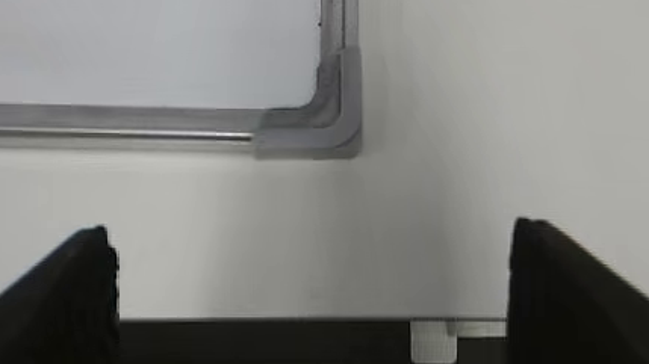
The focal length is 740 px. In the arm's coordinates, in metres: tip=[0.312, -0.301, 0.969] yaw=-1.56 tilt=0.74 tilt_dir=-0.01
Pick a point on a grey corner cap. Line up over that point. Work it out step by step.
Grey corner cap: at (321, 129)
Where the gripper would land: (292, 328)
Error right in the picture: about 0.012 m
Error up in the picture: about 0.082 m
Picture right, in the arm's axes = (cos(yaw), sin(yaw)) = (cos(-1.56), sin(-1.56)) = (0.011, -1.000)
Picture up, in the arm's axes = (-sin(yaw), cos(yaw)) = (1.000, 0.011)
Move = error right * picture right + error up * picture up = 0.012 * (0.011, -1.000) + 0.082 * (1.000, 0.011) = (0.082, -0.011) m
New position = tip + move = (0.312, -0.301) + (0.082, -0.011) = (0.394, -0.312) m
Distance to move = sqrt(0.082^2 + (-0.011)^2) = 0.083 m
Already lined up (within 0.02 m)? 0.083 >= 0.02, so no
